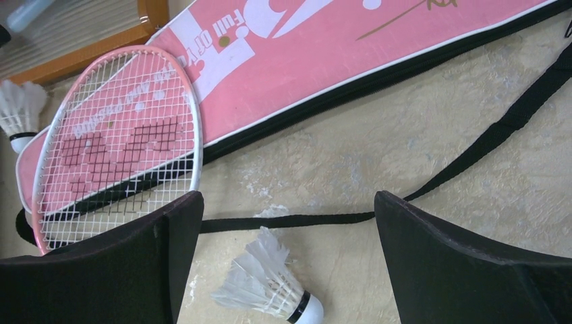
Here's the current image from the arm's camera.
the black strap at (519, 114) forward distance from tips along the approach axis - 89 mm
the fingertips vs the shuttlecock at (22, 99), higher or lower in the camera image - lower
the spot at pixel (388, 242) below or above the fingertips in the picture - below
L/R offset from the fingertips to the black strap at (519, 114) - 177 mm right
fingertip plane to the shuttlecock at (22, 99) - 179 mm
